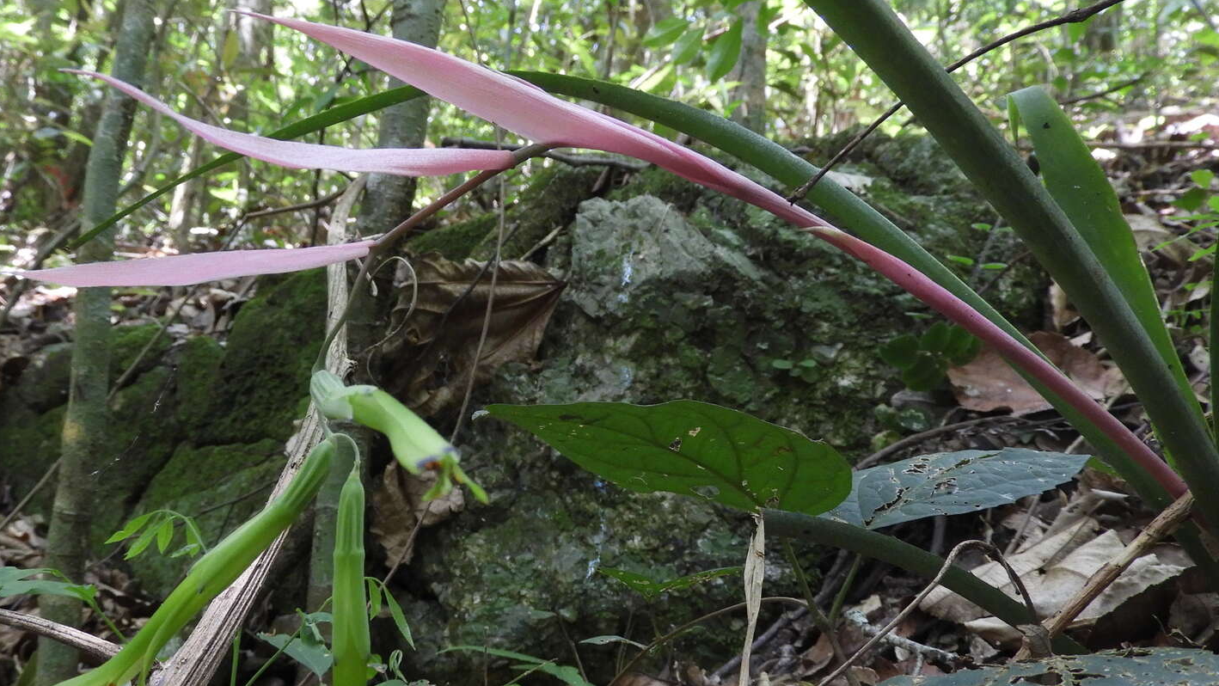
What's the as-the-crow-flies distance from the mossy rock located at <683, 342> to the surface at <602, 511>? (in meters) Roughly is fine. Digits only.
0.11
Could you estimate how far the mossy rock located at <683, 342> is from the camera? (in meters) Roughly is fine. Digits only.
0.58
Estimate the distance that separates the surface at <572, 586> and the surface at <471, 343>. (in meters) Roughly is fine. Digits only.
0.16
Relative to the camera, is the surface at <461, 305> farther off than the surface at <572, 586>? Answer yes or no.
Yes
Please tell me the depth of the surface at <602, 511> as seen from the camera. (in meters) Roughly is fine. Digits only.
0.54
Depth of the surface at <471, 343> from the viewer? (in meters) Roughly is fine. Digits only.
0.61
